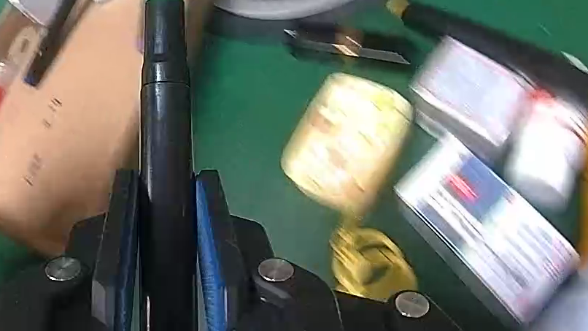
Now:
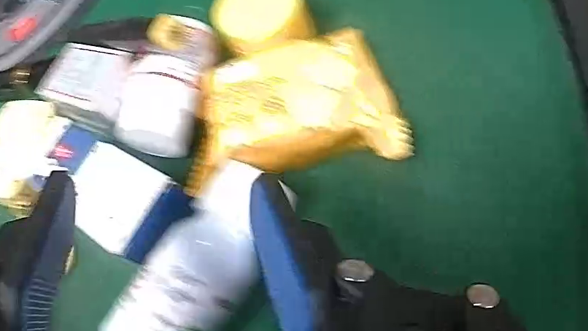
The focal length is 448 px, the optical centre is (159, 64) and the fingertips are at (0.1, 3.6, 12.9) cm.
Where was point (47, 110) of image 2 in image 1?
[393, 101]
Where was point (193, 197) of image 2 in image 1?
[581, 267]
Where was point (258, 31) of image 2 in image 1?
out of view
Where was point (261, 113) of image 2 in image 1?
out of view
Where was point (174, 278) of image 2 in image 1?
out of view
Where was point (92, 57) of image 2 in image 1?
[484, 70]
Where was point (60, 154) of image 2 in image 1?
[460, 189]
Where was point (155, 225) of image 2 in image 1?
[551, 292]
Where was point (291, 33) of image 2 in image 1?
out of view
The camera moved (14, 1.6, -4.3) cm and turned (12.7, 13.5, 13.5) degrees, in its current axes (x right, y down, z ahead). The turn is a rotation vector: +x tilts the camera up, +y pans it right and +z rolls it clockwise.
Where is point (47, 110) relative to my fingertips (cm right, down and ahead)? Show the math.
In image 1: (393, 101)
Lens distortion: too large to triangulate
Depth ≈ 25.0 cm
Right of the camera ≈ -6.4 cm
Down from the camera ≈ 2.7 cm
From the fingertips = (right, down, depth) - fingertips = (-6.4, 2.7, 25.0) - (0.1, 3.6, 12.9) = (-6.5, -0.9, 12.1) cm
Between the fingers? no
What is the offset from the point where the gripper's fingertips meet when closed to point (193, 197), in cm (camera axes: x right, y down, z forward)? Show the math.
In image 1: (581, 267)
Lens distortion: too large to triangulate
Depth ≈ 16.8 cm
Right of the camera ≈ 1.3 cm
Down from the camera ≈ 5.2 cm
From the fingertips = (right, down, depth) - fingertips = (1.3, 5.2, 16.8) - (0.1, 3.6, 12.9) = (1.2, 1.6, 3.9) cm
Between the fingers? no
